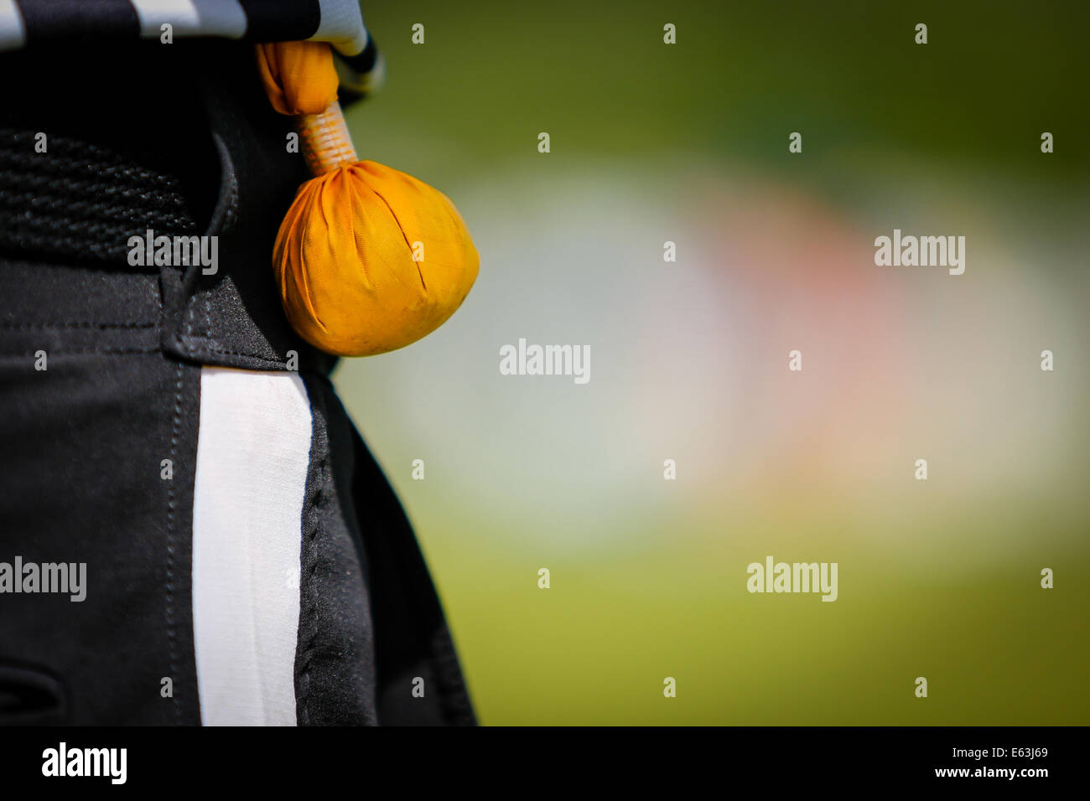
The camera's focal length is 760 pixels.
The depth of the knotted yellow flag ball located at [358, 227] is 22.8 cm.
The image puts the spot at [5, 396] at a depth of 18.8 cm.
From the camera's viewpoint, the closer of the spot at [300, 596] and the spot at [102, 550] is the spot at [102, 550].
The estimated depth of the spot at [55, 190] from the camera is 19.6 cm.
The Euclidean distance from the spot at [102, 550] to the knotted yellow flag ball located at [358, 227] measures 11.3 cm.
